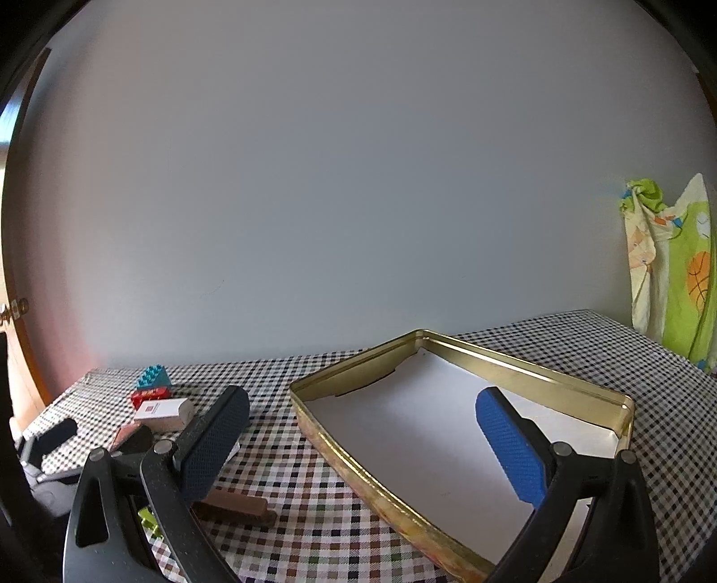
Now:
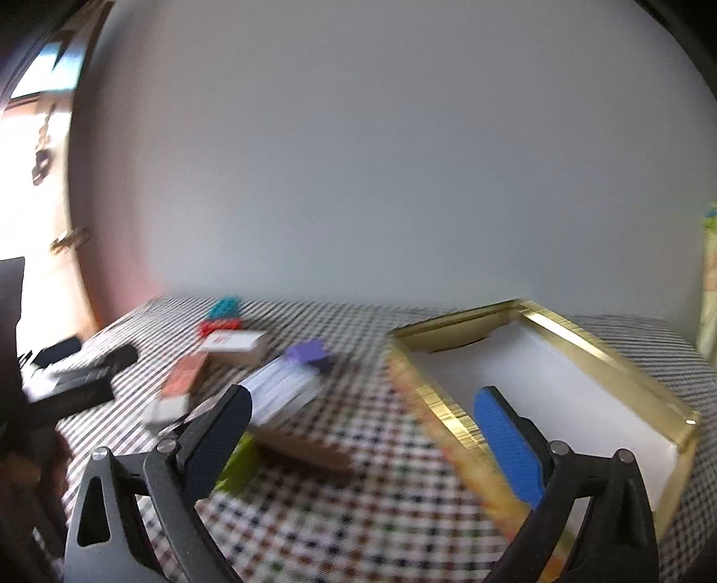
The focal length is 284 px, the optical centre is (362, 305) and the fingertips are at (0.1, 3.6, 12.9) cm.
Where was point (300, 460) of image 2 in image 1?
[230, 510]
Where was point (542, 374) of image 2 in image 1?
[453, 396]
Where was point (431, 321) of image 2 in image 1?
[333, 367]
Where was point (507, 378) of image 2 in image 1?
[418, 407]
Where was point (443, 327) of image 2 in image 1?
[346, 370]
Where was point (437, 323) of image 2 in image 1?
[339, 367]
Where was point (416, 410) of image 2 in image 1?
[324, 453]
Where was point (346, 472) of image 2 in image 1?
[270, 516]
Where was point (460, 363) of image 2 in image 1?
[367, 401]
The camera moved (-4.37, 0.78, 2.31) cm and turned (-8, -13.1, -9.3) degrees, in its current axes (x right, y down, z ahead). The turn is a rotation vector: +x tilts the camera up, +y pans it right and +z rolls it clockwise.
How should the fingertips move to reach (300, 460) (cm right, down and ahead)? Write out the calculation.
In image 1: (230, 510)
Lens distortion: too large to triangulate
Depth ~ 18.5 cm
Right of the camera ~ -4.6 cm
Down from the camera ~ 11.6 cm
Offset = (right, down, depth) - fingertips = (-4.6, 11.6, 18.5) - (0.1, 3.6, 12.9) = (-4.7, 8.0, 5.6) cm
Would closing now pinch that exact spot? no
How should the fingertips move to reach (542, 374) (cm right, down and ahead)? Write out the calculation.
In image 1: (453, 396)
Lens distortion: too large to triangulate
Depth ~ 25.2 cm
Right of the camera ~ 19.1 cm
Down from the camera ~ 7.3 cm
Offset = (right, down, depth) - fingertips = (19.1, 7.3, 25.2) - (0.1, 3.6, 12.9) = (19.0, 3.7, 12.3) cm
Would closing now pinch that exact spot? no
